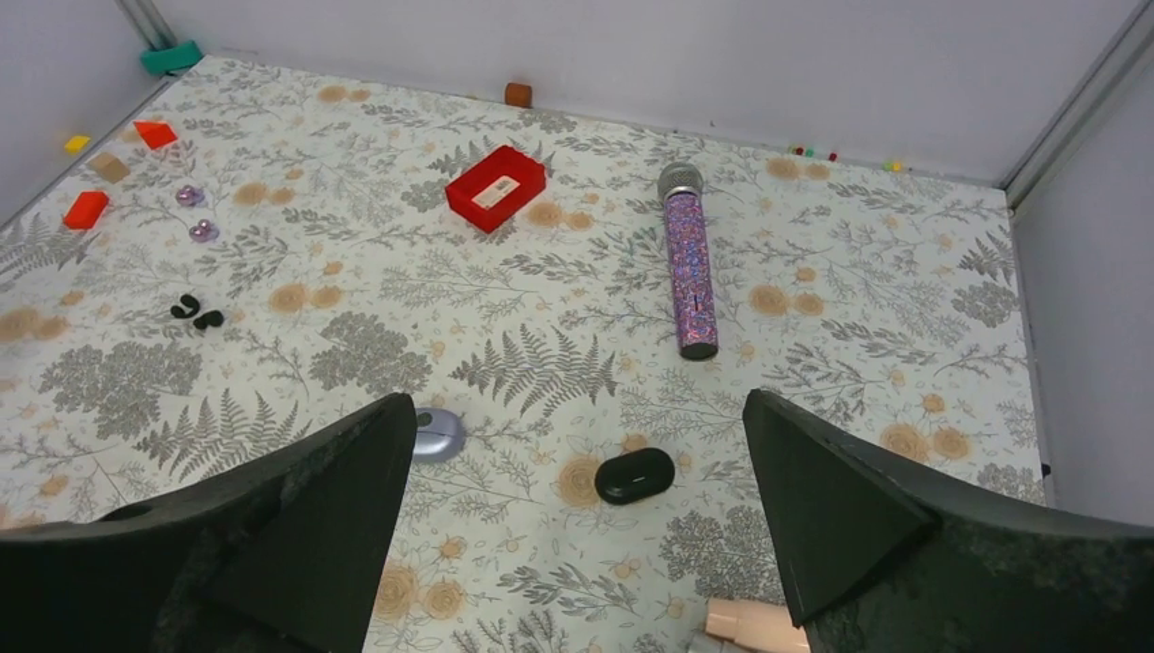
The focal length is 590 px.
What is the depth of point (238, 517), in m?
0.075
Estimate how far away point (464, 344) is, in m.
0.575
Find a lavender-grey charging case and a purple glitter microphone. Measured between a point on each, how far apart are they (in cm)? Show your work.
Lavender-grey charging case: at (438, 445), depth ≈ 49.0 cm
Purple glitter microphone: at (679, 182), depth ≈ 63.5 cm
Gap in the image plane ≈ 34.0 cm
Depth gap = 63.5 − 49.0 = 14.5 cm
Total distance = √(gap in the image plane² + depth gap²) = √(34.0² + 14.5²) = 37.0 cm
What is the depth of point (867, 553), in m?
0.087
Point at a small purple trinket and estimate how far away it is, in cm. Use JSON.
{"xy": [189, 196], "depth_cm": 69.8}
